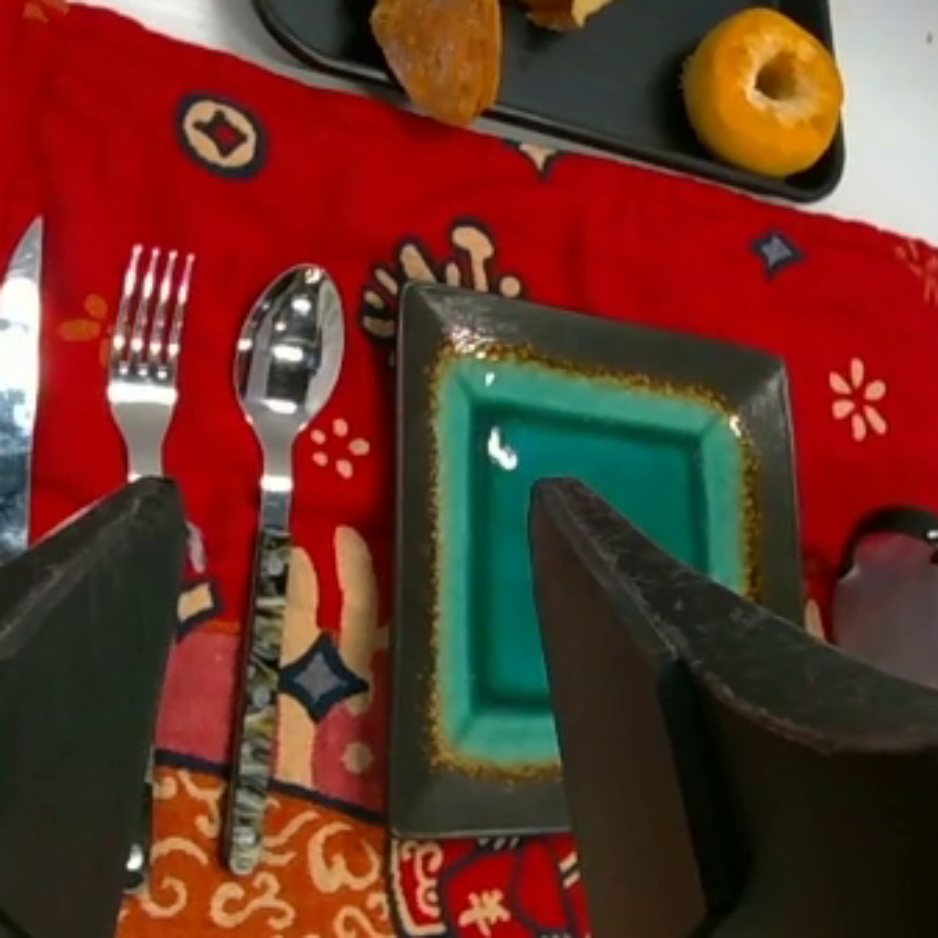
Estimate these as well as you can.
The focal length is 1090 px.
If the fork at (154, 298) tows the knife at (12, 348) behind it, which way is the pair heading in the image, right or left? right
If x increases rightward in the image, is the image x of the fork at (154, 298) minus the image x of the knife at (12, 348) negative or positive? positive
